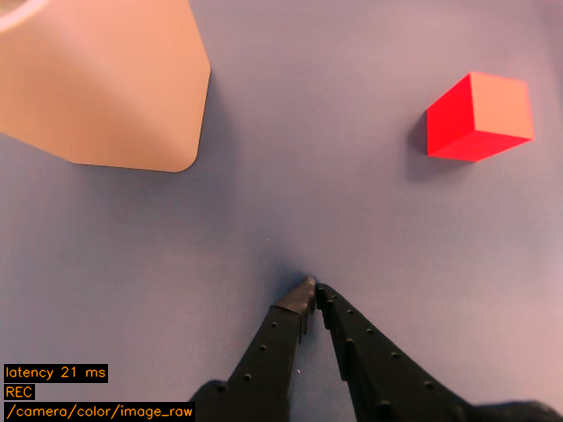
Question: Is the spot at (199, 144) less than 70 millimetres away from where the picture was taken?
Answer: No

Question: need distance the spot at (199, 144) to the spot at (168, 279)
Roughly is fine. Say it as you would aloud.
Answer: Fifty-seven millimetres

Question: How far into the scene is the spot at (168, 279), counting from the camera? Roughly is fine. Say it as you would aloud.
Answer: One hundred fifty-eight millimetres

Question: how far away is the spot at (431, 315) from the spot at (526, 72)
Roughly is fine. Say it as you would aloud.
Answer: One hundred twenty-eight millimetres

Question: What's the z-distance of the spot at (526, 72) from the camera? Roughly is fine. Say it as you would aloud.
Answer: One hundred fifty-nine millimetres

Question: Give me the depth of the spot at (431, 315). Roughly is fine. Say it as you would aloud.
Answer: One hundred forty-nine millimetres

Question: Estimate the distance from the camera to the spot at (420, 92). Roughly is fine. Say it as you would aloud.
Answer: One hundred sixty millimetres

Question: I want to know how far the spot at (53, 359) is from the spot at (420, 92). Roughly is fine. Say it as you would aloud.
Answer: Two hundred ten millimetres

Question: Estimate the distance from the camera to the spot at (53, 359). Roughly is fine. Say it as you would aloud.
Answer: One hundred fifty-six millimetres

